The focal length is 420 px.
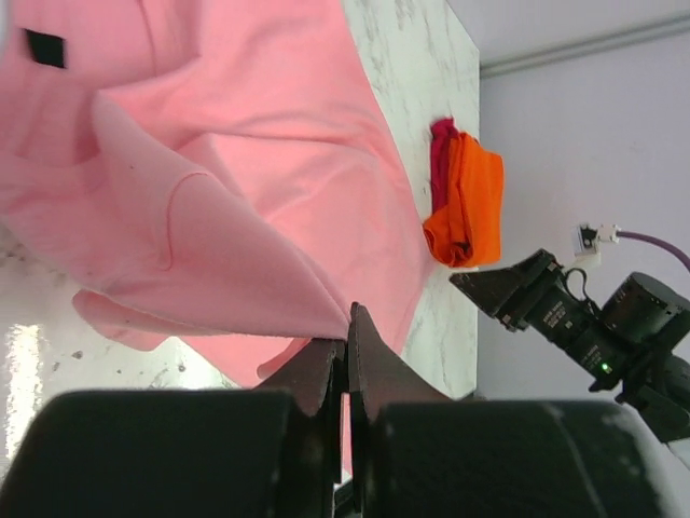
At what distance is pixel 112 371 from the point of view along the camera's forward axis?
0.25m

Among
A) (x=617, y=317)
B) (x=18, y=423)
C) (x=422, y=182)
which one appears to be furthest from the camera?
(x=422, y=182)

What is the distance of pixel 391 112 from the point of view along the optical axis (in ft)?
1.82

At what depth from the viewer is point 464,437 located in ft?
0.10

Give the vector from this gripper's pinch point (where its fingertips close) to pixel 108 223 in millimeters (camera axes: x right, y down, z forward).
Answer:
(-126, -38, 71)

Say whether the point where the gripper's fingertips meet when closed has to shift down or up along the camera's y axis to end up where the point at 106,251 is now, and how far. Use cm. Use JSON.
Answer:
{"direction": "up", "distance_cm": 2.3}

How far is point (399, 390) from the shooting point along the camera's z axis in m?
0.08

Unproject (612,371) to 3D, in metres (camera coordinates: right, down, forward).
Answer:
(0.278, 0.118, 0.444)

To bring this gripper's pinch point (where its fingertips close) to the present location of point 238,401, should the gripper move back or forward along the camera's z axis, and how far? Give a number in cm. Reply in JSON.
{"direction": "back", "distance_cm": 11.6}

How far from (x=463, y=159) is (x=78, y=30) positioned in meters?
0.51

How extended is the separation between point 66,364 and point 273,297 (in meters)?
0.16

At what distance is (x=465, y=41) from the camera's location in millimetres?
805

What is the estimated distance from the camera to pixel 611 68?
2.652 feet

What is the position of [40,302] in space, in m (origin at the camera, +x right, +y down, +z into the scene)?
(-0.165, 0.022, 0.222)

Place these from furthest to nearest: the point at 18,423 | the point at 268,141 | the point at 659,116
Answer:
1. the point at 659,116
2. the point at 268,141
3. the point at 18,423

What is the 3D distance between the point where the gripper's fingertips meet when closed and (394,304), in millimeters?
415

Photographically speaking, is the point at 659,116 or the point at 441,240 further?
the point at 659,116

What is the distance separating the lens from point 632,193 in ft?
2.58

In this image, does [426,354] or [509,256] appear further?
[509,256]

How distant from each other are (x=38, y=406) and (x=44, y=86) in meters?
0.17

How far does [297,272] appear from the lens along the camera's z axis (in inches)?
5.69

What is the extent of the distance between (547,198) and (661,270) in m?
0.24

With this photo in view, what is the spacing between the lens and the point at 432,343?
0.67 meters

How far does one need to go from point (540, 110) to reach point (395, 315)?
1.978 feet

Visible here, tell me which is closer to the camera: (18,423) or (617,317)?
(18,423)

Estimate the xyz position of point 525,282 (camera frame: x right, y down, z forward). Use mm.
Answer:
(202, 25, 487)

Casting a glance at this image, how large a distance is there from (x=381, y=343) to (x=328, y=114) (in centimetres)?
37.5
